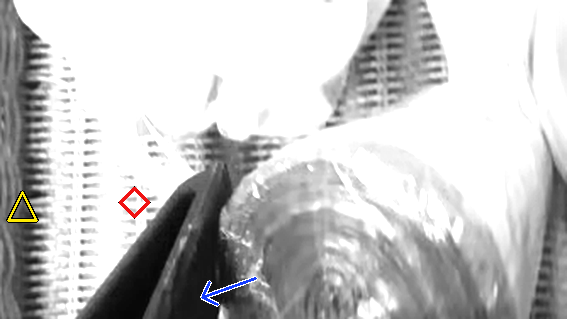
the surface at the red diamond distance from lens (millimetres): 264
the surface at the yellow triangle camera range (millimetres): 273
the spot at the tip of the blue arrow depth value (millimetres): 94
